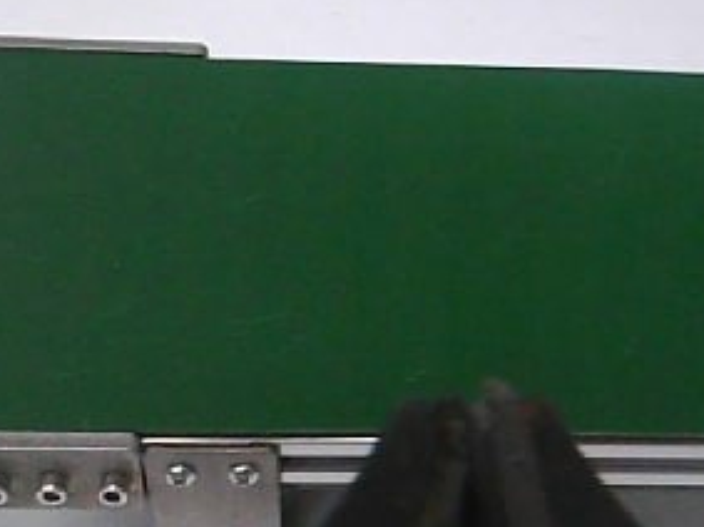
The spot at (x=41, y=272) or the spot at (x=329, y=73): which one is farther away from the camera?
A. the spot at (x=41, y=272) B. the spot at (x=329, y=73)
Answer: B. the spot at (x=329, y=73)
Along the viewing direction, how far away is the spot at (x=125, y=384)?
A. 0.320 m B. 0.571 m C. 0.101 m D. 0.180 m
Answer: A. 0.320 m
How far into the scene is the spot at (x=359, y=185), counting from the camera?
A. 0.672 m B. 0.371 m
Answer: B. 0.371 m
Distance of the spot at (x=414, y=105) from the lens?
A. 0.396 m B. 0.204 m
Answer: A. 0.396 m
Let me know the depth of the spot at (x=436, y=466).
A. 0.101 m B. 0.386 m C. 0.197 m D. 0.052 m
Answer: A. 0.101 m
For the log: distance between the spot at (x=436, y=466) and the spot at (x=125, y=384)?
A. 0.103 m B. 0.154 m C. 0.229 m
Answer: C. 0.229 m
From the camera's point of view, is the spot at (x=618, y=113) more than 0.2 m away?
A. No B. Yes
Answer: B. Yes
